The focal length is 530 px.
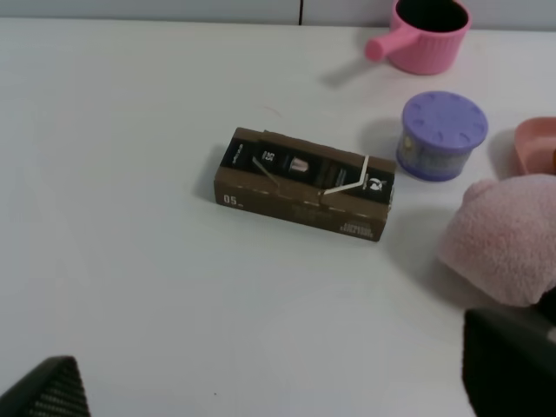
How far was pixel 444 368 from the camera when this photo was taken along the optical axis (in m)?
0.396

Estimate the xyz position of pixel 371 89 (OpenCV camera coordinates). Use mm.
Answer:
(101, -140, 601)

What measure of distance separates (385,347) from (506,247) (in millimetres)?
116

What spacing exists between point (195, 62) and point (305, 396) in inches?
16.16

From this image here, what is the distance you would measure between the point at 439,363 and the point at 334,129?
26.4 cm

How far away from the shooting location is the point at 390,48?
1.834ft

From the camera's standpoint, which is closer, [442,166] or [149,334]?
[149,334]

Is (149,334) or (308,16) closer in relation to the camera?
(149,334)

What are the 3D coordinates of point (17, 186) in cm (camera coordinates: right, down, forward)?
(-24.1, -2.3, 48.4)

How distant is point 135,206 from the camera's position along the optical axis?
0.477 meters

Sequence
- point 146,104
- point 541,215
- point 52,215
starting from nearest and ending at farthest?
point 541,215
point 52,215
point 146,104

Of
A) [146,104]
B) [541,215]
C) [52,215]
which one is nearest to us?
[541,215]

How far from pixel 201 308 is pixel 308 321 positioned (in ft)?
0.280

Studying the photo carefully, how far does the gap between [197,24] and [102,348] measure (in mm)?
441

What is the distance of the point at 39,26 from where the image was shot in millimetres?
647

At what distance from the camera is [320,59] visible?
63.7 centimetres

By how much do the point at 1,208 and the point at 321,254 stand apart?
28.3 cm

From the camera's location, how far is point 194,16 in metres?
0.672

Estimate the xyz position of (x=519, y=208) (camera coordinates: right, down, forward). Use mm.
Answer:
(169, -3, 380)

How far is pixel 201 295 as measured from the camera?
0.423 m

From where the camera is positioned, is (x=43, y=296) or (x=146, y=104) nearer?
(x=43, y=296)

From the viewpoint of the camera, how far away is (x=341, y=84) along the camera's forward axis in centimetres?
60.6

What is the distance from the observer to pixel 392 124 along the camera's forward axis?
0.564m
